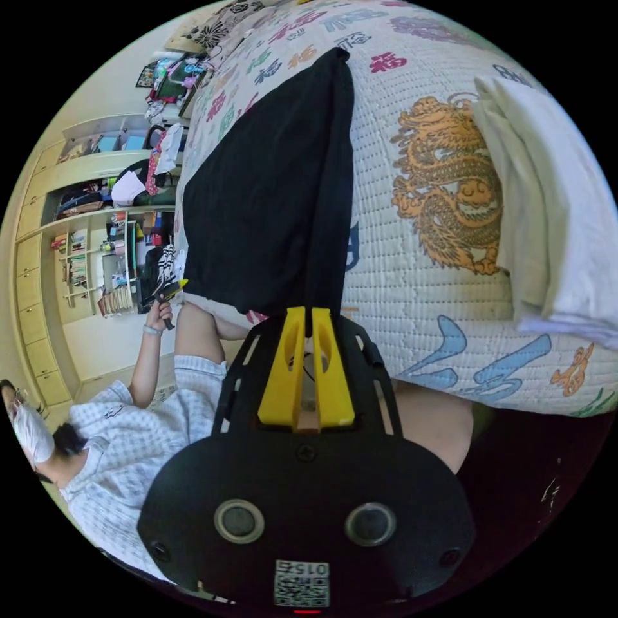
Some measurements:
Input: How far does the camera sit from pixel (439, 310), in centimeters? Round it.
Output: Approx. 11 cm
Input: How far does the camera sit from pixel (270, 364), in centimeters? Round it.
Output: Approx. 8 cm
Input: How far does the camera sit from pixel (421, 254), in centimeters? Round it.
Output: Approx. 11 cm
Input: How far does the camera sit from pixel (461, 336), in centimeters? Round it.
Output: Approx. 10 cm
Input: How far does the camera sit from pixel (450, 295), in centimeters? Round it.
Output: Approx. 10 cm
